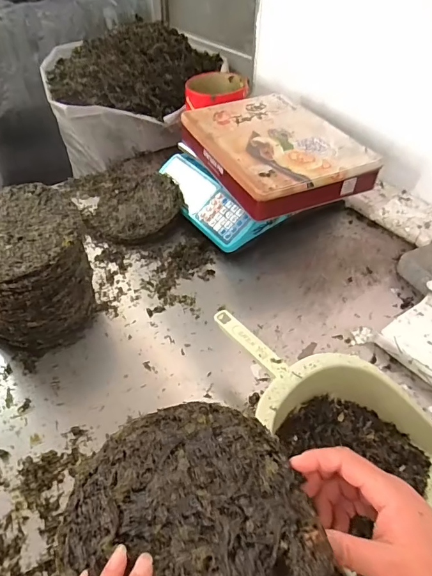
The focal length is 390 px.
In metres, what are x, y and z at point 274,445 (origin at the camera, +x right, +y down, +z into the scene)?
(0.048, 0.133, 0.329)

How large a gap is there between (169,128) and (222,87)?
0.190 m

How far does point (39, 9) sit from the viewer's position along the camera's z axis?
4.798 feet

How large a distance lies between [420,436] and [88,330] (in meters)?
0.533

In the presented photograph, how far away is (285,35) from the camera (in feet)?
3.682

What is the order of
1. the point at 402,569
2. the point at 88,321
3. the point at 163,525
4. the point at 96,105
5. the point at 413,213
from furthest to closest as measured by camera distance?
the point at 96,105, the point at 413,213, the point at 88,321, the point at 163,525, the point at 402,569

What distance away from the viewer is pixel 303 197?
765 millimetres

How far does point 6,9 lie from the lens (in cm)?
135.3

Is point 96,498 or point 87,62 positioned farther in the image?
point 87,62

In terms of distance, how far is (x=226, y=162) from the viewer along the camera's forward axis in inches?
30.98

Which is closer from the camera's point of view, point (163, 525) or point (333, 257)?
point (163, 525)

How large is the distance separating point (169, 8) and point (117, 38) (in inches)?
22.85

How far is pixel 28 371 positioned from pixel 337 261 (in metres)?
0.639

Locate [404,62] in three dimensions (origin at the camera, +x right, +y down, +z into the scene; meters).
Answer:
(0.428, -0.516, 0.954)

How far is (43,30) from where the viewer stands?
1.447m

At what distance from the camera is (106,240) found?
0.863m

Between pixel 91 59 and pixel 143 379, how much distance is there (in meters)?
1.018

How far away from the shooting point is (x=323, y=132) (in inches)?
34.82

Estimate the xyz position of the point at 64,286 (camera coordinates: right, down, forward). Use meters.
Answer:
(-0.238, -0.003, 0.593)

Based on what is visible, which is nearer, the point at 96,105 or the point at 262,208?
the point at 262,208

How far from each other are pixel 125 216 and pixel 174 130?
1.400ft

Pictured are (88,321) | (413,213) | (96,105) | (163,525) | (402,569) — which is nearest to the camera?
(402,569)

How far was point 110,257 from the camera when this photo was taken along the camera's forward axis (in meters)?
0.826
